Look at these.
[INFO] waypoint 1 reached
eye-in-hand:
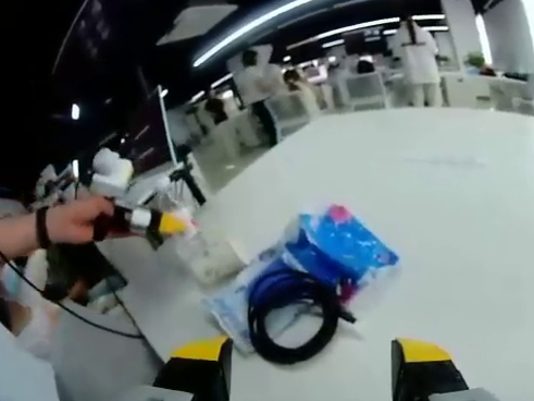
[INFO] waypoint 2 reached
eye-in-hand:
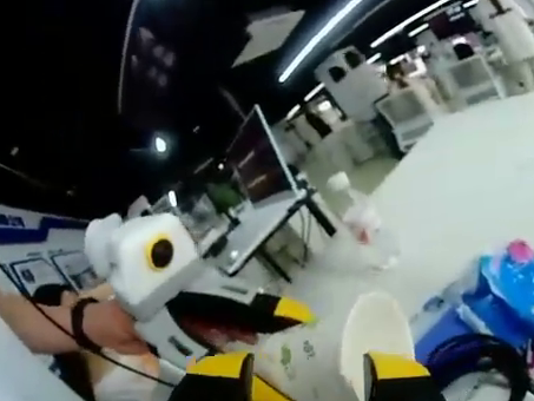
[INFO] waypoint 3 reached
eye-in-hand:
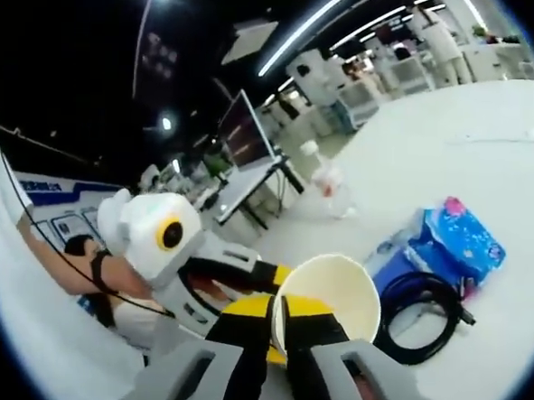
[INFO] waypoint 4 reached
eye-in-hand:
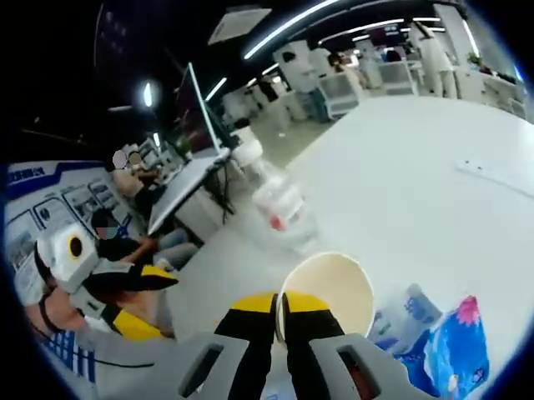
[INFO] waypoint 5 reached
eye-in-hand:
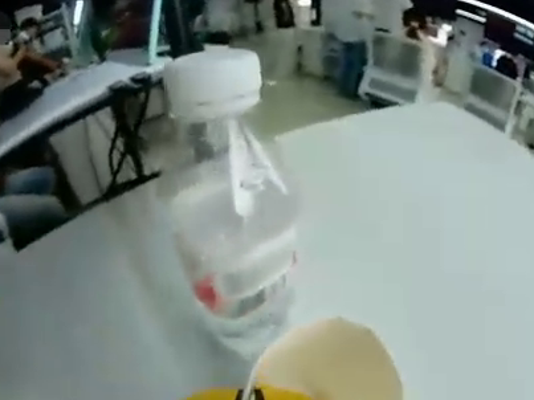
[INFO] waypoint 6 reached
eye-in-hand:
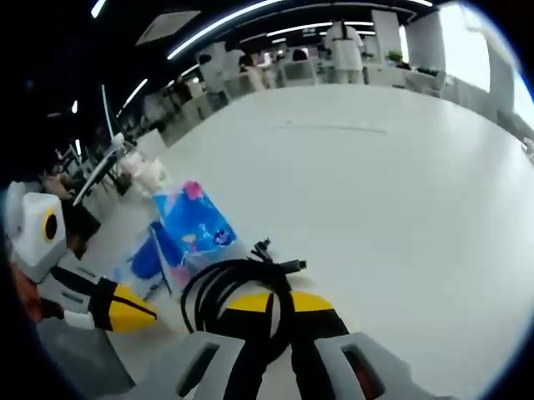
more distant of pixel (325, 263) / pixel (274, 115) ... pixel (274, 115)
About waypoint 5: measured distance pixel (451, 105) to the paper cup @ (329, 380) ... 0.907 meters
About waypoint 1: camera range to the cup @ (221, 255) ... 0.329 meters
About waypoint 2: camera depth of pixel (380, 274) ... 0.376 meters
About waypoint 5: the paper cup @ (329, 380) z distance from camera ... 0.106 meters
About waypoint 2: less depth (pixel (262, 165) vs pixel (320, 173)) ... pixel (262, 165)
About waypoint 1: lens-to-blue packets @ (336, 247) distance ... 0.276 meters
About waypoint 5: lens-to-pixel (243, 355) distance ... 0.170 meters
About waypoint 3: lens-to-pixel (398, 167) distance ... 0.382 meters
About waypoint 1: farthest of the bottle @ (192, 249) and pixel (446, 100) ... pixel (446, 100)
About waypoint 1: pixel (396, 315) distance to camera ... 0.190 meters
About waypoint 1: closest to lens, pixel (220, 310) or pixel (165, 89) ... pixel (220, 310)
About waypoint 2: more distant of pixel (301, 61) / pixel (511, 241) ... pixel (301, 61)
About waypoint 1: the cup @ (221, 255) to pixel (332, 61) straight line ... 3.660 meters
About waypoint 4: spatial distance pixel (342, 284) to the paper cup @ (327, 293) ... 0.013 meters
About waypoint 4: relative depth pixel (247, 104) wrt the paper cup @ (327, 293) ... 3.731 meters
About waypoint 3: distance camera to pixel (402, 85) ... 1.600 meters
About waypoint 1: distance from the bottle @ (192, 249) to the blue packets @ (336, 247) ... 0.229 meters
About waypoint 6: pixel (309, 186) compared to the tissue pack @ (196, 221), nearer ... the tissue pack @ (196, 221)
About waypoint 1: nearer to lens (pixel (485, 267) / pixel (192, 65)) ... pixel (485, 267)
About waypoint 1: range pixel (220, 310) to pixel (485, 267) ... 0.343 meters
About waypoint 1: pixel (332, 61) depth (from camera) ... 3.023 meters
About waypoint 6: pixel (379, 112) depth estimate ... 0.360 meters
